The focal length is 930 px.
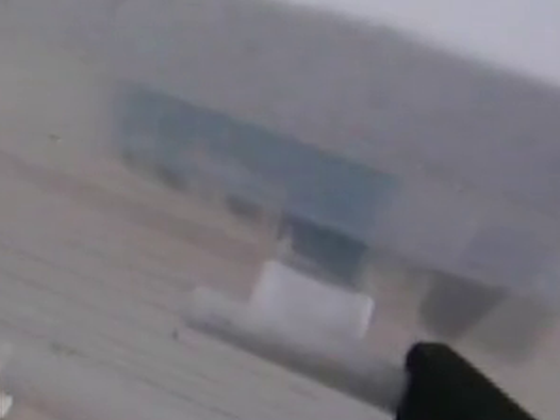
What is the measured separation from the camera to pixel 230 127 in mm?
98

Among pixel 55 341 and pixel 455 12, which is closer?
pixel 455 12

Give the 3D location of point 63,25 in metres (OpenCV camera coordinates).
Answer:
(-0.022, -0.019, 0.092)

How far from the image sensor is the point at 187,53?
0.089 metres

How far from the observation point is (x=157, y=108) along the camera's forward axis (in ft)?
0.328

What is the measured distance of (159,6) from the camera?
3.34 inches

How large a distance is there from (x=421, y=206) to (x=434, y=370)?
0.023 metres

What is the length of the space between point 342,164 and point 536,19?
0.084 ft

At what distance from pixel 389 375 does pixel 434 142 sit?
48 mm

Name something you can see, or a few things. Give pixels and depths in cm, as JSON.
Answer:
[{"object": "bottle", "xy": [246, 159], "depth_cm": 10.4}]

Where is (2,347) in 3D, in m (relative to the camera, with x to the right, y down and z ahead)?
(-0.071, 0.035, 0.235)

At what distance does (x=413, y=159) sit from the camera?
0.091 m

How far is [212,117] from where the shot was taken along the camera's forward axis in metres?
0.098

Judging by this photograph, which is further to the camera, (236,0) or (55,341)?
(55,341)

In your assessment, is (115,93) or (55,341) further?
(55,341)

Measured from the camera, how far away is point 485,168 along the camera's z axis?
0.088 metres

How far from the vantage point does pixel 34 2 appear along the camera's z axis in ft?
0.296
